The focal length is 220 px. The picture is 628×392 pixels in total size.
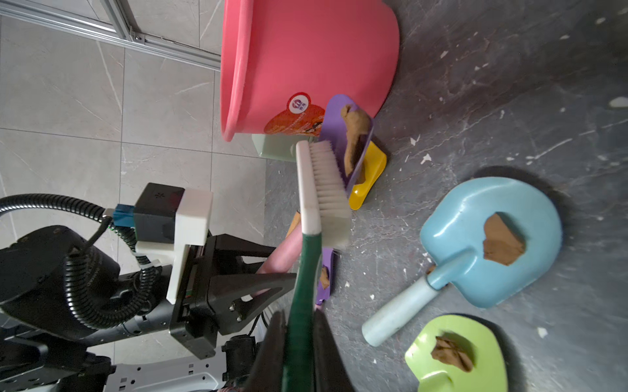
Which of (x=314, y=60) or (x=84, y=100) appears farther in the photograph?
(x=84, y=100)

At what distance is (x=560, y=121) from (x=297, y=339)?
0.641ft

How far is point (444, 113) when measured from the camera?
7.99 inches

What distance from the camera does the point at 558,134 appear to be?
0.137m

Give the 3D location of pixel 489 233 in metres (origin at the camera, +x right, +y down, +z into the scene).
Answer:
(0.139, 0.026, 0.162)

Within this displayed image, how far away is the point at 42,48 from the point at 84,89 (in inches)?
4.95

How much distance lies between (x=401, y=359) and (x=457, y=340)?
7.9 centimetres

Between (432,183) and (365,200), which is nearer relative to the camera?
(432,183)

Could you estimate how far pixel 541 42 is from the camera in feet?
0.476

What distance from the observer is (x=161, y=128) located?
27.30 inches

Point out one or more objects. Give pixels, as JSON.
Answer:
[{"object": "brush", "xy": [308, 190]}]

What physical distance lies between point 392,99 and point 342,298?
0.268 metres

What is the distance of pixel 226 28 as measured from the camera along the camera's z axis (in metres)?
0.310

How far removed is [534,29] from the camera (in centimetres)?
14.9

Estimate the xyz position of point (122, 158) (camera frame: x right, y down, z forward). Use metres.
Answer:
(-0.535, -0.104, 0.655)

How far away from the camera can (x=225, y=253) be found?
8.63 inches

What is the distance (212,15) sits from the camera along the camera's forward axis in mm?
576
